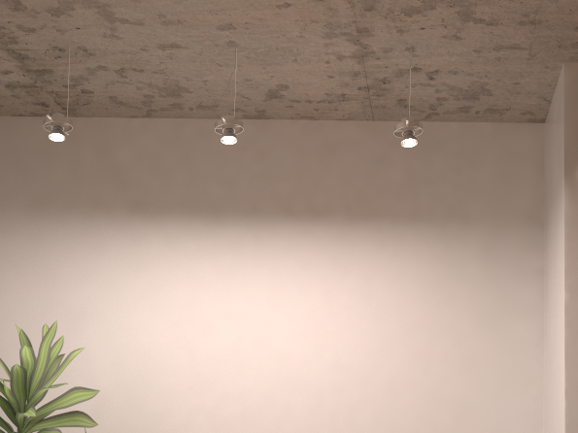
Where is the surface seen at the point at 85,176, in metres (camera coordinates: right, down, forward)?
(-1.16, -0.23, 5.00)

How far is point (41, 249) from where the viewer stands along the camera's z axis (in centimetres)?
491

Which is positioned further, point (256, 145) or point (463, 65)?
point (256, 145)

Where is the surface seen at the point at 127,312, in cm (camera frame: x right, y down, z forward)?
(-88, 52, 471)

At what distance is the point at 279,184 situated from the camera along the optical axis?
4.79 meters

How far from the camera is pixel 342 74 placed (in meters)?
4.28

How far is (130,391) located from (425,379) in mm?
1567

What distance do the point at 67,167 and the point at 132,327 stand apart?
1034 mm

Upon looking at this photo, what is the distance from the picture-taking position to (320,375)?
4.44 metres

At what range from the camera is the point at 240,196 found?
4.80m

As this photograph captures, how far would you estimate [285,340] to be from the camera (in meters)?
4.52

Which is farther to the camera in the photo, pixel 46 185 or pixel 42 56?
pixel 46 185

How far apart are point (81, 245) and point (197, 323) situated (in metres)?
0.82

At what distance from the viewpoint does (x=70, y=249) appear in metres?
4.88

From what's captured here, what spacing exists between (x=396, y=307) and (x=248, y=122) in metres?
1.36

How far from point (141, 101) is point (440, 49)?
5.70ft

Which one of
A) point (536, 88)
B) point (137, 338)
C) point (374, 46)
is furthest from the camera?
point (137, 338)

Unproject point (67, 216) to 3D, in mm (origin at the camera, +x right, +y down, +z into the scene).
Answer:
(-1246, 7, 4939)

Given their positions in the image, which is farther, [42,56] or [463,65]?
[42,56]

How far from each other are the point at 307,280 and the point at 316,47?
1.26 meters

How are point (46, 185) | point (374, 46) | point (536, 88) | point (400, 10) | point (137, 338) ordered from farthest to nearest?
point (46, 185), point (137, 338), point (536, 88), point (374, 46), point (400, 10)

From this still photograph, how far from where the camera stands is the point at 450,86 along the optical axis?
431cm

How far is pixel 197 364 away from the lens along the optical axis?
15.0ft
